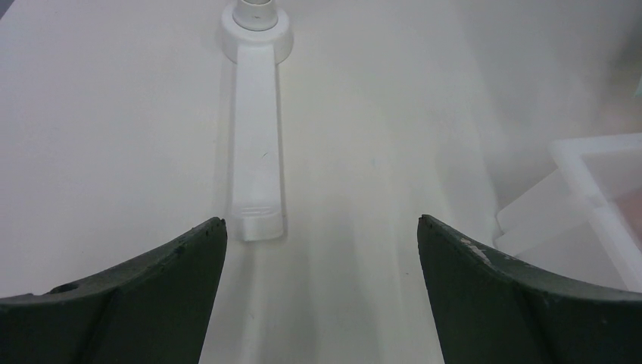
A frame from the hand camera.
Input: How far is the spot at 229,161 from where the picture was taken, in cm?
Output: The depth is 23 centimetres.
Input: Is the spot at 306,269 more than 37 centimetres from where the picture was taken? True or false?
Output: False
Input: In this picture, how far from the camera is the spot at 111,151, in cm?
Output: Somewhere near 22 centimetres.
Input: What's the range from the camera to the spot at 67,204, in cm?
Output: Approximately 20 centimetres.
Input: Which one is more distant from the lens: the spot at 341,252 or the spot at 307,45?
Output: Probably the spot at 307,45.
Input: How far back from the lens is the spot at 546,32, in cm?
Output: 34 centimetres.
